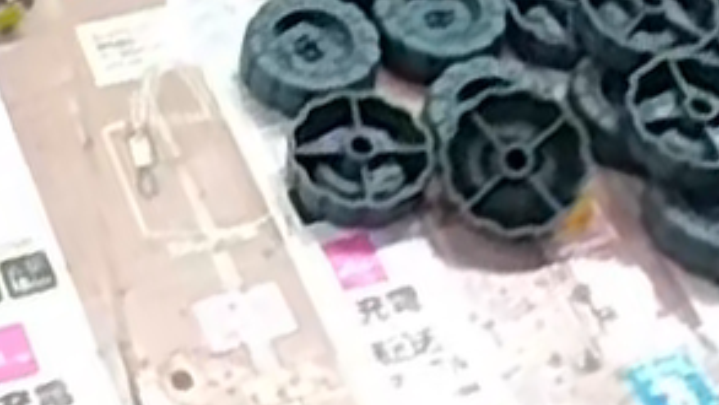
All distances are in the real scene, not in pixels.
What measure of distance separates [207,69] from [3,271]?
9.0 centimetres

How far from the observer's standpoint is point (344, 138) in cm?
45.3

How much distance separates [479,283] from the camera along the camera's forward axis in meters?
0.441

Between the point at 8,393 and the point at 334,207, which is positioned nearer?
the point at 8,393

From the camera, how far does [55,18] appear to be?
48.0cm

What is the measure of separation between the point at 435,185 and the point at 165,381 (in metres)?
0.094

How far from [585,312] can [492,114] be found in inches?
2.28

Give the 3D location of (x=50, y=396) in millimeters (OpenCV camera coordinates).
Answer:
(-76, 48, 402)

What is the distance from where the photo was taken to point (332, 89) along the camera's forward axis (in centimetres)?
45.9

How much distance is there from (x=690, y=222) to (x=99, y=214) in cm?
15.7

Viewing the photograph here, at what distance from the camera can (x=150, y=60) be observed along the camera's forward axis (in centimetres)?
47.3

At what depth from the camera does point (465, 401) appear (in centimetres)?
41.8

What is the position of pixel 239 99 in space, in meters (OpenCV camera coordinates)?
(-0.034, -0.029, 0.467)

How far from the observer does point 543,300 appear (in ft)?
1.438

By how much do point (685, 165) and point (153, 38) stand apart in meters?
0.155

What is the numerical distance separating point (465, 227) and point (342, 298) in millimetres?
40

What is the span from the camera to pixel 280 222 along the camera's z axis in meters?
0.444

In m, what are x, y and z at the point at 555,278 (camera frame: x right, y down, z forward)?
(0.052, 0.020, 0.443)

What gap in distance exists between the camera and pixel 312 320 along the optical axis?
16.86 inches
